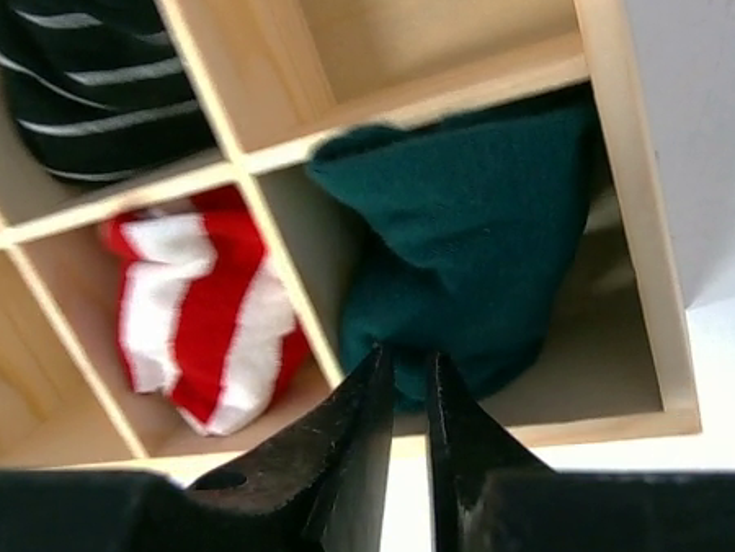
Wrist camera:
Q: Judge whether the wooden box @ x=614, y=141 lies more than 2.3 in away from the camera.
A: yep
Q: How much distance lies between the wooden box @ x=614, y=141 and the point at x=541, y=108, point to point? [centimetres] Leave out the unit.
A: 1.5
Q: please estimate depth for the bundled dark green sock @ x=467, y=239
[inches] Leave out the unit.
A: 5.2
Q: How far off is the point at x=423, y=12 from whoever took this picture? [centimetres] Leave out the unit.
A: 16.2
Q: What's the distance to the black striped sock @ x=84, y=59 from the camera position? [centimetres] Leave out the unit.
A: 14.9
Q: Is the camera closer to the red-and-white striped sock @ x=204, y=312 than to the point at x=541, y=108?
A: nope
